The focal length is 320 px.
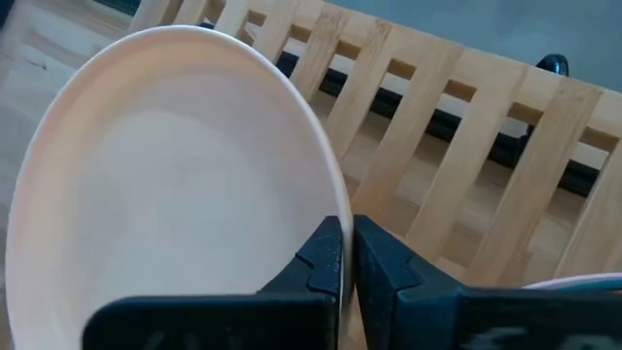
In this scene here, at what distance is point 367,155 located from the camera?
1.020ft

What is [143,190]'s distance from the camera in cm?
15.9

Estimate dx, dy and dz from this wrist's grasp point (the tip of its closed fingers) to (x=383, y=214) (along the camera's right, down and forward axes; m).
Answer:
(0.018, -0.002, 0.027)

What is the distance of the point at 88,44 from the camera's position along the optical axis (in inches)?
16.59

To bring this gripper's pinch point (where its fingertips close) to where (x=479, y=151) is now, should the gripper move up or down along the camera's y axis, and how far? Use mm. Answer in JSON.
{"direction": "up", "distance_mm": 29}

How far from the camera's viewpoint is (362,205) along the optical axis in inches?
5.47

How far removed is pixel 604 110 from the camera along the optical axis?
0.394 ft

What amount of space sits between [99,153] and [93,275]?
6.5 centimetres

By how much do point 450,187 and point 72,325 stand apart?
0.199 m

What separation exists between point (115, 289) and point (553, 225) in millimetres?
320

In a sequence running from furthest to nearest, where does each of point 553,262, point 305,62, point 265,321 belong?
point 553,262, point 305,62, point 265,321

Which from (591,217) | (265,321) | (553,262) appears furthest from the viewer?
(553,262)

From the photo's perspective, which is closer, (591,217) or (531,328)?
(531,328)

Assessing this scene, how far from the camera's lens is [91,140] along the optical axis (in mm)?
167

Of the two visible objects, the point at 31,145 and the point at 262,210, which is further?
the point at 31,145

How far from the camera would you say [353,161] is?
31.4 centimetres

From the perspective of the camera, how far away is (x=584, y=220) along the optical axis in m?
0.118

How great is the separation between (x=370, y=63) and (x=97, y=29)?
0.447 metres

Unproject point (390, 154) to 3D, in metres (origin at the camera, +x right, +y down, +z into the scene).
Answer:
(0.032, -0.010, 0.138)

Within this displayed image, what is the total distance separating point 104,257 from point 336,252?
0.488 feet

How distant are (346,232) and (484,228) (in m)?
0.233

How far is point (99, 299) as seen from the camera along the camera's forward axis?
162 millimetres

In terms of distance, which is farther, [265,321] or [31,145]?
[31,145]

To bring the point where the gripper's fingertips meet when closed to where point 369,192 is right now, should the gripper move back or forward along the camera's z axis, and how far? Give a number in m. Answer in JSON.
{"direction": "forward", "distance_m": 0.030}

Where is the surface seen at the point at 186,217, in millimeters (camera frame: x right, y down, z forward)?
(-63, 20, 151)

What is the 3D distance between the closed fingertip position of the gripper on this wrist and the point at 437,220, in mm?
45

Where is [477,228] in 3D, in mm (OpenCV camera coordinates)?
(142, 47, 279)
